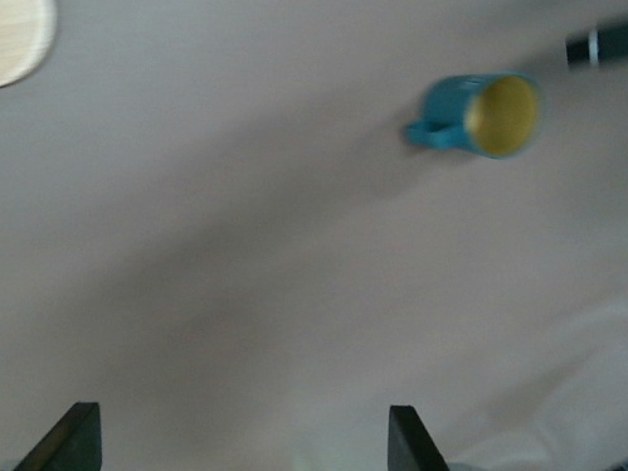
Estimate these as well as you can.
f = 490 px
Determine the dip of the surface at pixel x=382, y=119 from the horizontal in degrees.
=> 0
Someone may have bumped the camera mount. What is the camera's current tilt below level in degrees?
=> 65
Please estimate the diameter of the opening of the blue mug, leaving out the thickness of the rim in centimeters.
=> 7
